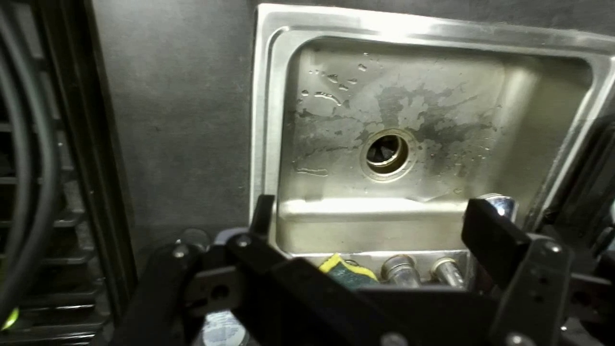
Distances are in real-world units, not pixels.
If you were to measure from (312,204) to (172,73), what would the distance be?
36.7 cm

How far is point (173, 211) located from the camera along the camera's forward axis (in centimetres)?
52.1

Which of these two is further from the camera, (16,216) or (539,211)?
(539,211)

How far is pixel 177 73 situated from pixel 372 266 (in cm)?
45.5

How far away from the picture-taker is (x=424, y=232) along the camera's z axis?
0.705 metres

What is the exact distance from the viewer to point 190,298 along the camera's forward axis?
101 mm

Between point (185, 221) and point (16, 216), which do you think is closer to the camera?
point (16, 216)

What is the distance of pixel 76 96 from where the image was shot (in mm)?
368

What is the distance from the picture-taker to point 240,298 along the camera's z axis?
11.6 centimetres

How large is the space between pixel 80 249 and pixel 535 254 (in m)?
0.478

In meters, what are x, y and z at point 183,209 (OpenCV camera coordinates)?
(-0.184, 0.055, 0.522)

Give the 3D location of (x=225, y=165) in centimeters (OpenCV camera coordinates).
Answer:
(-11.6, -1.0, 49.5)

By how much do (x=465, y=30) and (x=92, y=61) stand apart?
45.6 centimetres

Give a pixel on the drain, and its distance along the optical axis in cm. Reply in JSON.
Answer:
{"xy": [388, 154], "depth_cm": 70.3}

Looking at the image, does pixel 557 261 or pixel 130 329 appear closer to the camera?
pixel 130 329

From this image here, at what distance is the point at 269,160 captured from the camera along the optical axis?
1.638 ft

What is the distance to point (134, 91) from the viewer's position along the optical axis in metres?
0.426

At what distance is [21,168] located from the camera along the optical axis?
346 millimetres
